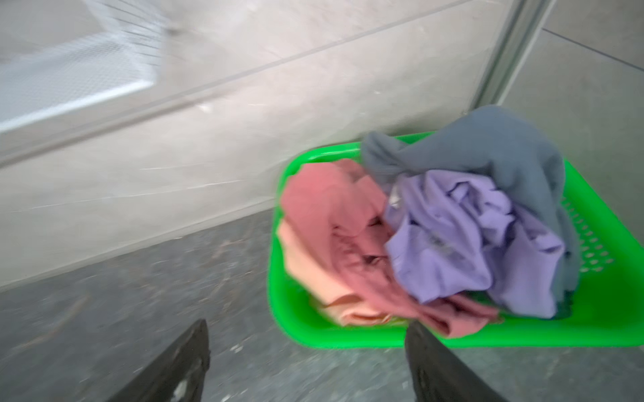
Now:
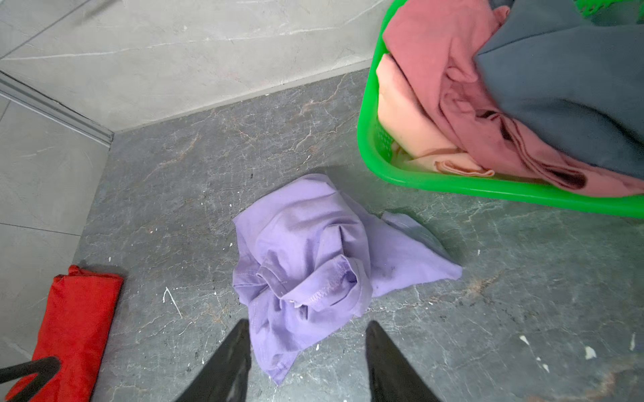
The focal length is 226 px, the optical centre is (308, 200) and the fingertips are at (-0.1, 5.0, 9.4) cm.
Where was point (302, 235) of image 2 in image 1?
out of view
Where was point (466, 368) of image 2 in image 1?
out of view
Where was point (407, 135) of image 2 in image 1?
[315, 284]
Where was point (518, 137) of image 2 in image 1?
[398, 282]
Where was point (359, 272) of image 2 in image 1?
out of view
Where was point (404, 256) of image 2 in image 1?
out of view
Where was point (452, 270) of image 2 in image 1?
out of view
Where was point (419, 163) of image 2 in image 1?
[331, 314]
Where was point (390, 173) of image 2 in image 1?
[309, 336]
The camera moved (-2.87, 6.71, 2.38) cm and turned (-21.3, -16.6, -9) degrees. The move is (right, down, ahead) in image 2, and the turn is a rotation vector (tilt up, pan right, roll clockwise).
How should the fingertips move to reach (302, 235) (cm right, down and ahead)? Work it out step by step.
Match in image 1: out of view, so can't triangulate
Depth by eye ≈ 27.0 cm
Right of the camera ≈ -0.7 cm
Down from the camera ≈ 3.8 cm
From the fingertips = (right, down, depth) − fingertips = (-0.7, 3.8, 27.0) − (-0.1, 5.0, 9.4) = (-0.6, -1.2, 17.6) cm
Between the fingers? no
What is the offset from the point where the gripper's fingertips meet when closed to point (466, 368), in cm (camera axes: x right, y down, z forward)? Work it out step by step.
Match in image 1: out of view, so can't triangulate
Depth by eye ≈ 23.8 cm
Right of the camera ≈ 16.8 cm
Down from the camera ≈ 16.6 cm
From the fingertips = (right, down, depth) − fingertips = (16.8, 16.6, 23.8) − (-0.1, 5.0, 9.4) = (16.9, 11.6, 14.4) cm
Between the fingers? no
